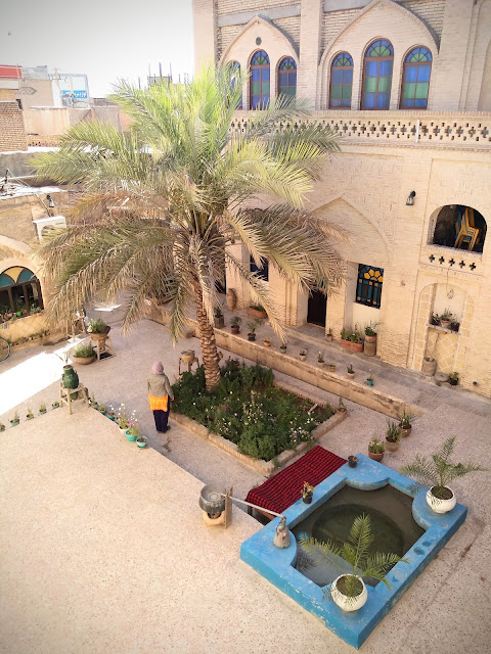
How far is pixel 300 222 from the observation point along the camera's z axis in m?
9.16

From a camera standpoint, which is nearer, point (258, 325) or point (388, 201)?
point (388, 201)

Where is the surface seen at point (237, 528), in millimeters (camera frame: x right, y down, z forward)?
(-98, 2593, 7066)

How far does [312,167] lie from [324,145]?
1.59 feet

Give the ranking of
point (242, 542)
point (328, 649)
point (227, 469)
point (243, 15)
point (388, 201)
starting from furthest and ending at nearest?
1. point (243, 15)
2. point (388, 201)
3. point (227, 469)
4. point (242, 542)
5. point (328, 649)

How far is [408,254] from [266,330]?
394 cm

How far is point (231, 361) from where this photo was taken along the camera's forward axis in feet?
39.1

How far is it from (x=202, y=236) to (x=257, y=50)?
6.27 metres

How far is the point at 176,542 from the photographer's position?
22.5 ft

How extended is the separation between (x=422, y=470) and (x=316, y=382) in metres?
4.26

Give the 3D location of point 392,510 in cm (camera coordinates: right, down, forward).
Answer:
(198, 247, 742)

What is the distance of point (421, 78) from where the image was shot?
34.0 ft

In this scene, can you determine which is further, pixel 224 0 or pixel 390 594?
pixel 224 0

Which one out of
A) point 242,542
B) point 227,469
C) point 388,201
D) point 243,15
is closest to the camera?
point 242,542

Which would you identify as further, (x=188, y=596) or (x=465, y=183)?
(x=465, y=183)

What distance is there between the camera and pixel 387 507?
7.48 m

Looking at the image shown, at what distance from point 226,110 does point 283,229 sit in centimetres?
226

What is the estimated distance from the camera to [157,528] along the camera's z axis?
7.09 metres

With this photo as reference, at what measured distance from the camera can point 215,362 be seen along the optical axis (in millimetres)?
10352

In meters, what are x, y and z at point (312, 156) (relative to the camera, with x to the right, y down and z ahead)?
(1.04, -2.64, 8.54)

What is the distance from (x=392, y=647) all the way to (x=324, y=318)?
836 cm

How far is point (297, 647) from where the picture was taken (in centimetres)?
551

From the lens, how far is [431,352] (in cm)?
1088
